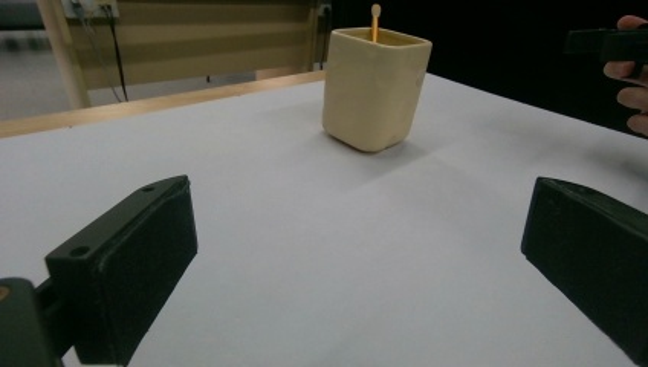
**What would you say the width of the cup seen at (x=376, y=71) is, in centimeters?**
10.0 centimeters

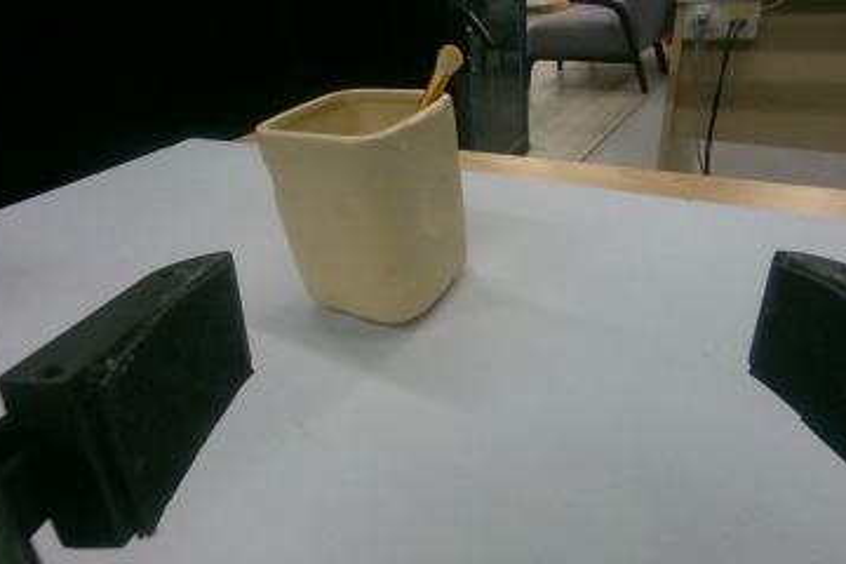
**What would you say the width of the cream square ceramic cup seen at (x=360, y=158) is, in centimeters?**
9.7 centimeters

